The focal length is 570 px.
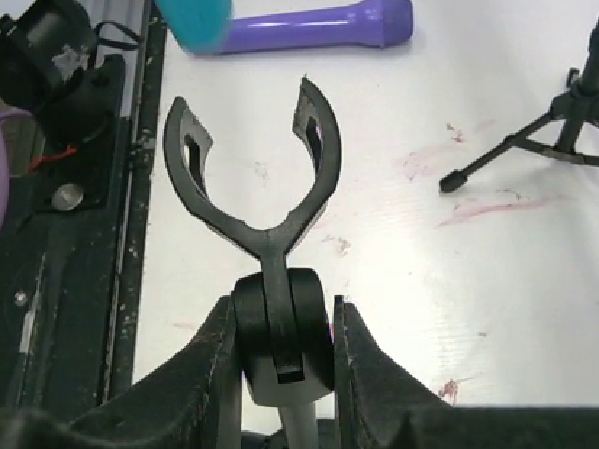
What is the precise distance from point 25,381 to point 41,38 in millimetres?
270

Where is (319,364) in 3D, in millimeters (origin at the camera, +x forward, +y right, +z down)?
(136, 5, 34)

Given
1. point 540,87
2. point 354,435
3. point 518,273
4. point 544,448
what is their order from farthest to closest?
point 540,87, point 518,273, point 354,435, point 544,448

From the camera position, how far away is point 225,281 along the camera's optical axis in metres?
0.467

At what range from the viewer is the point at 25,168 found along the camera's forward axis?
1.856 feet

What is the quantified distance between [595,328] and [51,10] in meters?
0.484

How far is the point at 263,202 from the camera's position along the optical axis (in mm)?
504

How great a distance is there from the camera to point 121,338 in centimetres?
45.8

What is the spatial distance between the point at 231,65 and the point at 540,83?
309mm

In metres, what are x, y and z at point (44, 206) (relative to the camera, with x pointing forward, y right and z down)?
(0.531, -0.235, -0.016)

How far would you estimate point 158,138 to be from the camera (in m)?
0.563

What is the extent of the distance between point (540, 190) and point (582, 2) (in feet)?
0.816

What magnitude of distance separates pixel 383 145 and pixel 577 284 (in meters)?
0.203

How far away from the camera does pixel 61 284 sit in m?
0.488

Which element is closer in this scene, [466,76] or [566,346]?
[566,346]

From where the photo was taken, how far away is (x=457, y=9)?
1.976ft

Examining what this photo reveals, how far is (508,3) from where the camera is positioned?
0.597 meters

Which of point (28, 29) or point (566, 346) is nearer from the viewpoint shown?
point (566, 346)

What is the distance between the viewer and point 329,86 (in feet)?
1.865

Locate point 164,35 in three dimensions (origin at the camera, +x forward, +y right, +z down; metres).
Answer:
(0.649, -0.151, -0.212)

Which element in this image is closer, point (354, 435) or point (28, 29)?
point (354, 435)

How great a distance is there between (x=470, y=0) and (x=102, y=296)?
47.6 cm

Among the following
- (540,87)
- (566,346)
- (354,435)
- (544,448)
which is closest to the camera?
(544,448)
